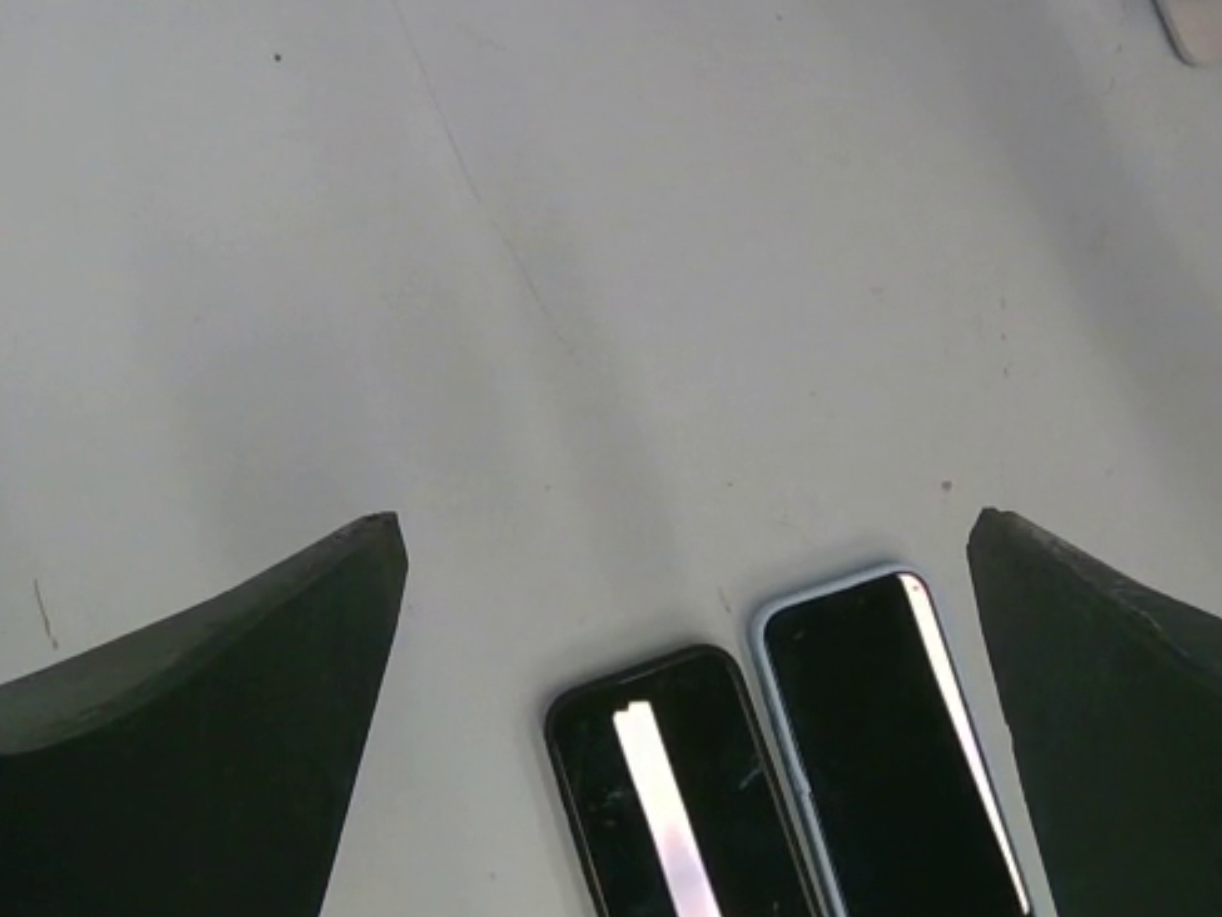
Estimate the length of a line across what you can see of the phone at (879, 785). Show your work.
Physical size ≈ 7.5 cm
Opposite edges: (799, 811), (980, 754)
Size in pixels = √((980 − 799)² + (811 − 754)²) = 190 px
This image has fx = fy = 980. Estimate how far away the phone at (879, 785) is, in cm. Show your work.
Distance from the camera = focal length × physical size ÷ size in pixels = 980 × 7.5 ÷ 190 = 38.7 cm
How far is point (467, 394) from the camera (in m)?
0.376
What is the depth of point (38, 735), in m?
0.070
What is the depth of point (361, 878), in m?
0.335
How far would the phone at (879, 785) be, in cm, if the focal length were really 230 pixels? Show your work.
Distance from the camera = focal length × physical size ÷ size in pixels = 230 × 7.5 ÷ 190 = 9.1 cm
